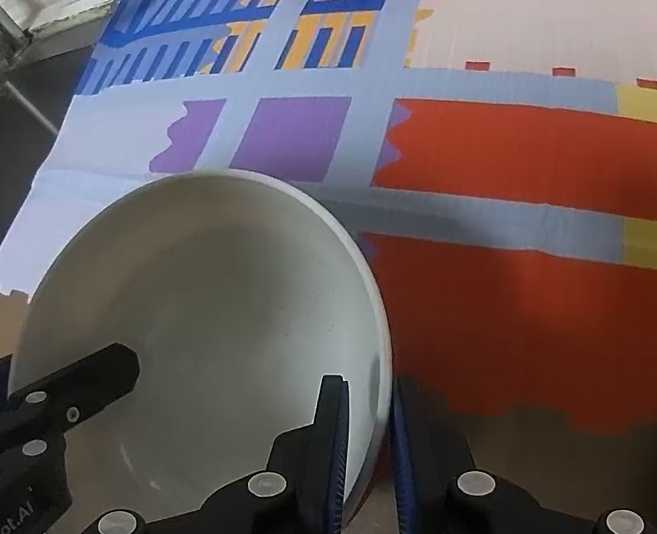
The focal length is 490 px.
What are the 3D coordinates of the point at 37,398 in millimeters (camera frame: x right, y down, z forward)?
(-87, 39, 124)

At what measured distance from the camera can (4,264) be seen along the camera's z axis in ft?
1.056

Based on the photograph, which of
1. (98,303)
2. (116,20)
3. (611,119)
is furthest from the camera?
(116,20)

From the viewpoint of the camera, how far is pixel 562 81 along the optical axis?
22.9 centimetres

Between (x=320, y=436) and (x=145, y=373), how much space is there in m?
0.107

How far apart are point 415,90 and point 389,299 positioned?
0.120m

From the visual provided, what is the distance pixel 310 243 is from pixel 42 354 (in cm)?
10.4

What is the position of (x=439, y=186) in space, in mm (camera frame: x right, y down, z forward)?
(52, -38, 226)

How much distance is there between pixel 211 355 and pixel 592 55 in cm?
24.9

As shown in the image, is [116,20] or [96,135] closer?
[96,135]

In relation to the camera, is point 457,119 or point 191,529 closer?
point 191,529

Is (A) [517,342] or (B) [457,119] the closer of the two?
(A) [517,342]

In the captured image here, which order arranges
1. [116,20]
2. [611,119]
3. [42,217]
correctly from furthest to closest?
1. [116,20]
2. [42,217]
3. [611,119]

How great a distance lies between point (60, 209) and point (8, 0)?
506 millimetres

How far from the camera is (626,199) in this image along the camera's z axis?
0.193 meters

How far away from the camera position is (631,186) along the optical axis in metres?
0.195

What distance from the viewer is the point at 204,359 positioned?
0.179 meters

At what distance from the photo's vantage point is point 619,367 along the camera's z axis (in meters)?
0.168

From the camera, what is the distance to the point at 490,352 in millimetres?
188

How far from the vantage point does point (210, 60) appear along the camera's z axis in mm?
325

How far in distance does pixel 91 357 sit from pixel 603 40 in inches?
11.84

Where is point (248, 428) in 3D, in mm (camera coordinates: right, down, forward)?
(-29, 57, 167)

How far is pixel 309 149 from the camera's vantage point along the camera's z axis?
260 mm
